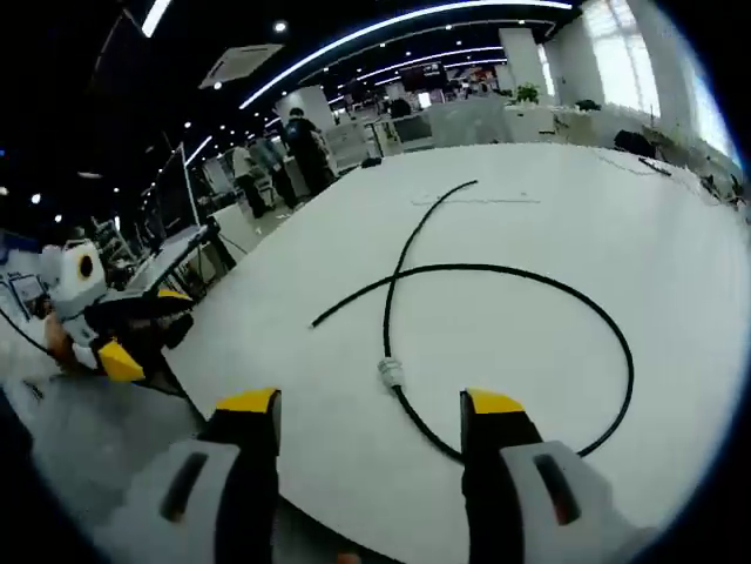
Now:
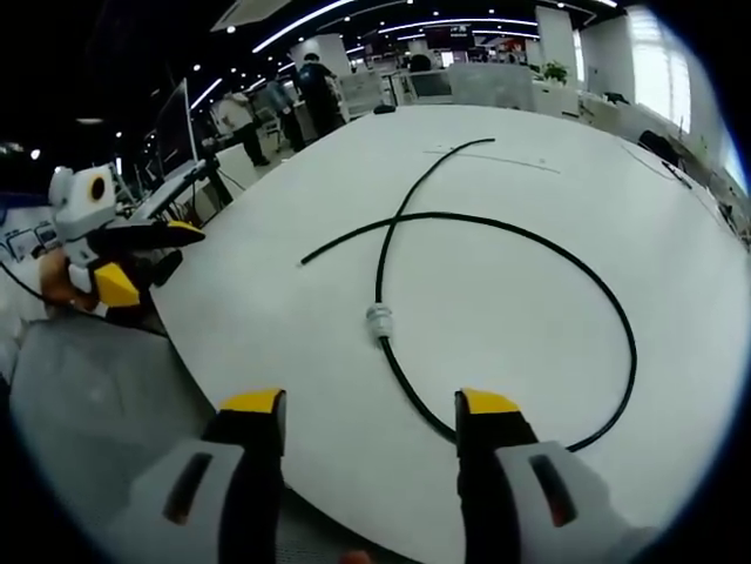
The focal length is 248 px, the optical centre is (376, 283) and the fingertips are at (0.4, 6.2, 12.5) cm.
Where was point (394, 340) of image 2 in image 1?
[406, 388]
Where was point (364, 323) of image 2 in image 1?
[377, 376]
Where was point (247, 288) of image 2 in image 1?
[258, 349]
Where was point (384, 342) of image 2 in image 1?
[397, 390]
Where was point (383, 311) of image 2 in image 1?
[393, 364]
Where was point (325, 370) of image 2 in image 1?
[342, 419]
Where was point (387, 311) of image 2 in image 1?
[397, 364]
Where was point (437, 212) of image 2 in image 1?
[433, 264]
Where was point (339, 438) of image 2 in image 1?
[357, 475]
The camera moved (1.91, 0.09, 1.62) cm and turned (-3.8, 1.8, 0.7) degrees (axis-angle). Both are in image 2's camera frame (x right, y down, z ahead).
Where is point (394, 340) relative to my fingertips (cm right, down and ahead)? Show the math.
Match in image 1: (406, 388)
Lens distortion: too large to triangulate
Depth by eye ≈ 21.1 cm
Right of the camera ≈ 1.6 cm
Down from the camera ≈ 5.0 cm
Offset = (right, down, depth) - fingertips = (1.6, 5.0, 21.1) - (0.4, 6.2, 12.5) = (1.2, -1.2, 8.6) cm
Would the fingertips close on that exact spot? no
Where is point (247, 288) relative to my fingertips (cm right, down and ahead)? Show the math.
Match in image 1: (258, 349)
Lens distortion: too large to triangulate
Depth by eye ≈ 31.0 cm
Right of the camera ≈ -17.9 cm
Down from the camera ≈ 0.7 cm
Offset = (right, down, depth) - fingertips = (-17.9, 0.7, 31.0) - (0.4, 6.2, 12.5) = (-18.3, -5.5, 18.5) cm
Would the fingertips close on that exact spot? no
